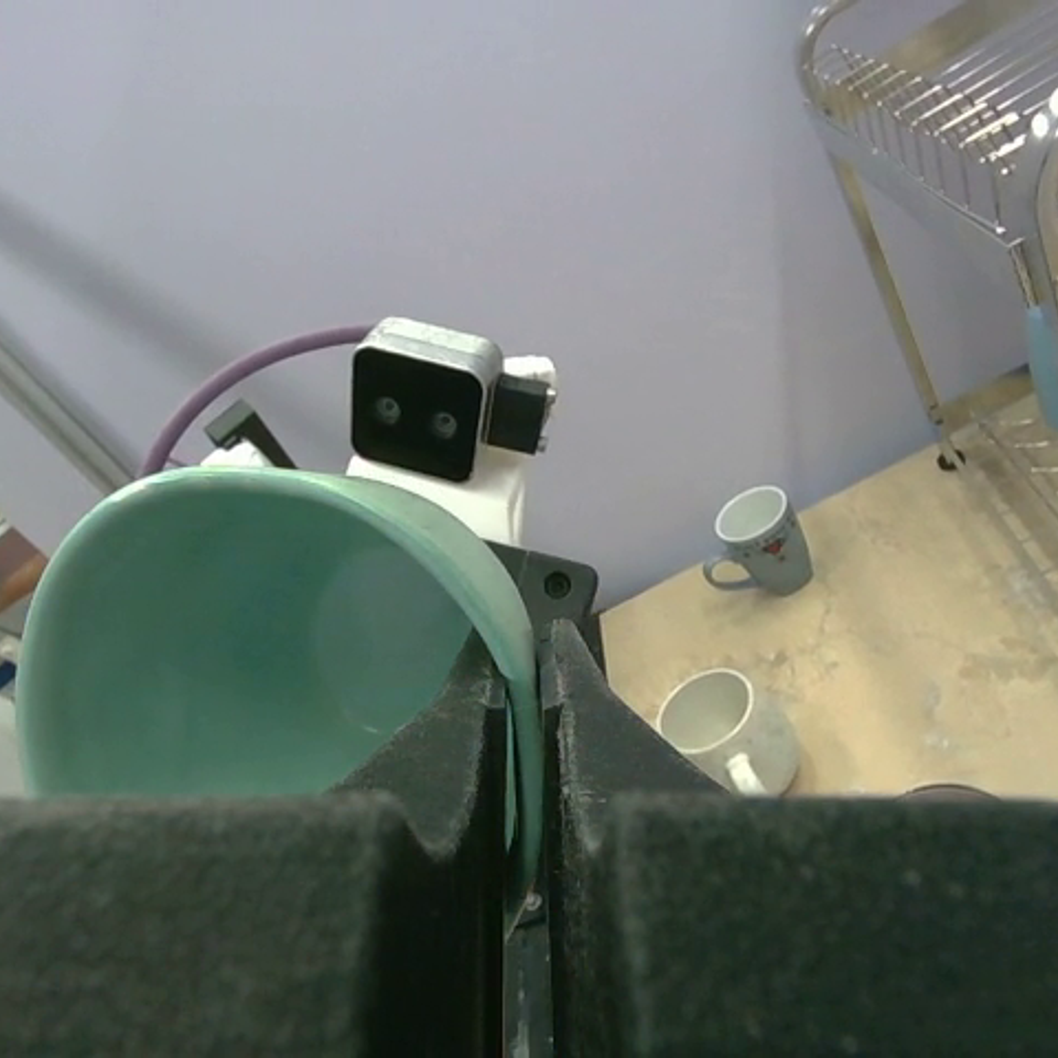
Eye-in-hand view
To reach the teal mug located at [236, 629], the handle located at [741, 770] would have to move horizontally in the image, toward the left.
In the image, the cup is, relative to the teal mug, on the right.
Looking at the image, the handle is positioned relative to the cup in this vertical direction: down.
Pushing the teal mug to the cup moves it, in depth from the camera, farther
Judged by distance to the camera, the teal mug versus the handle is closer.
